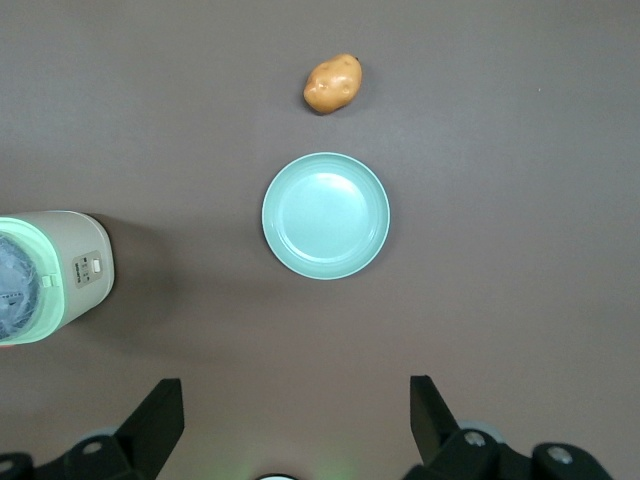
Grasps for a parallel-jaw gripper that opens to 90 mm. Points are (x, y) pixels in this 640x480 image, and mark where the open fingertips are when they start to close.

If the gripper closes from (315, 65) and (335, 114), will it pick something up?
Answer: Yes

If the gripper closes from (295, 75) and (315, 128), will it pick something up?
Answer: No

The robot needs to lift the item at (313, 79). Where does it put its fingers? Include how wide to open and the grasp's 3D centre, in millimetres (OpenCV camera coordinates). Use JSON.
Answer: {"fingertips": [[321, 59], [345, 114]], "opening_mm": 86, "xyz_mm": [13, -228, 570]}

